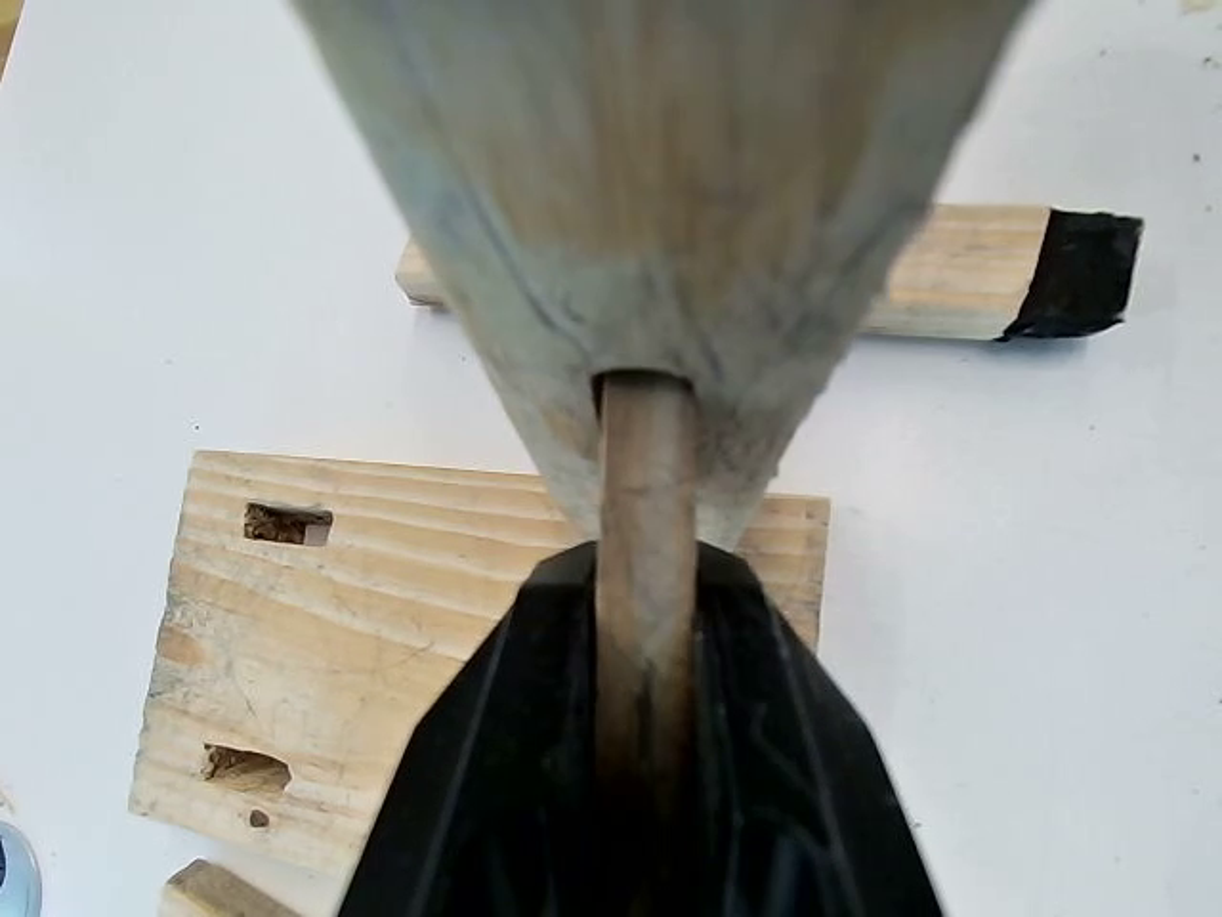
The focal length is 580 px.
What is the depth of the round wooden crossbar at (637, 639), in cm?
7.0
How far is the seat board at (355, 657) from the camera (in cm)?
16.4
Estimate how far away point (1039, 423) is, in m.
0.17
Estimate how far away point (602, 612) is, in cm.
6.8
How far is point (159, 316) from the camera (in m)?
0.23
